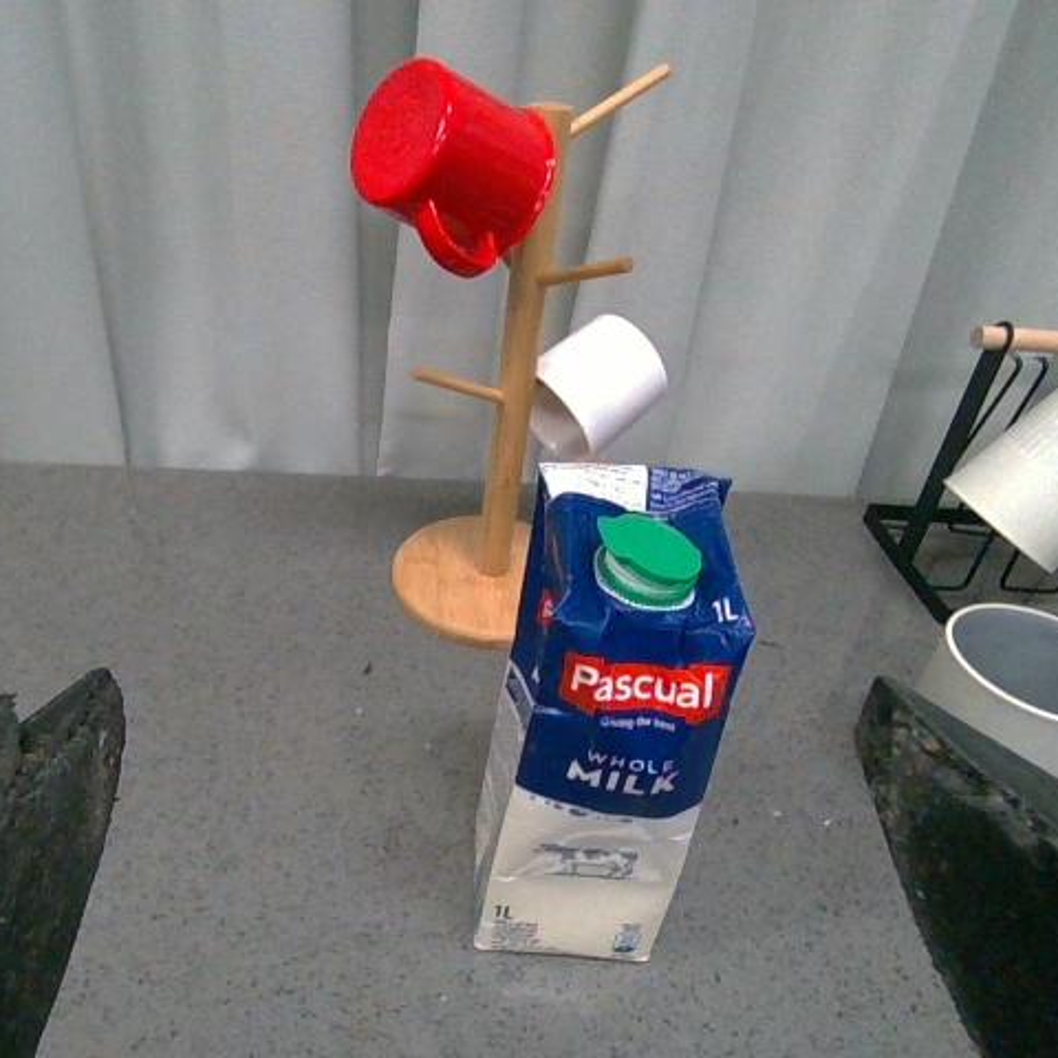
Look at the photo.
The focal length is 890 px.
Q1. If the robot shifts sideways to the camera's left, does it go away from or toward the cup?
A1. away from

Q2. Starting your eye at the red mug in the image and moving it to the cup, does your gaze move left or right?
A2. right

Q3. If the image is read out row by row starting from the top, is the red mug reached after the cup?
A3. no

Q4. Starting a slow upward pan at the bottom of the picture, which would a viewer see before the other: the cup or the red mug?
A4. the cup

